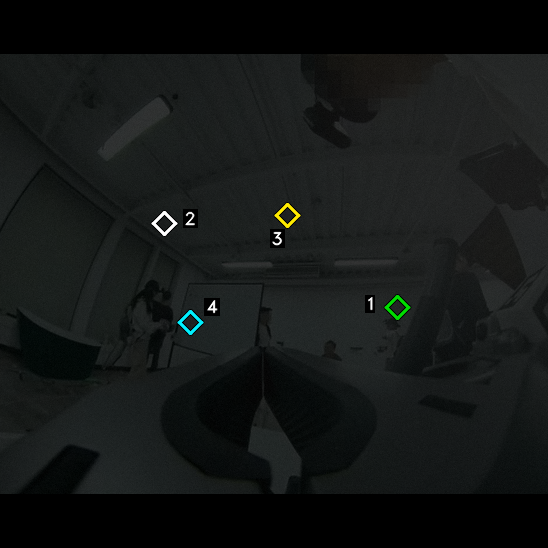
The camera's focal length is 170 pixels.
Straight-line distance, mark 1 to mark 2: 7.96 metres.
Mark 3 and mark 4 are 3.21 metres apart.
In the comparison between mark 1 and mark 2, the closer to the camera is mark 2.
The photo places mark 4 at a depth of 3.11 metres.
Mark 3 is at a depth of 4.11 metres.
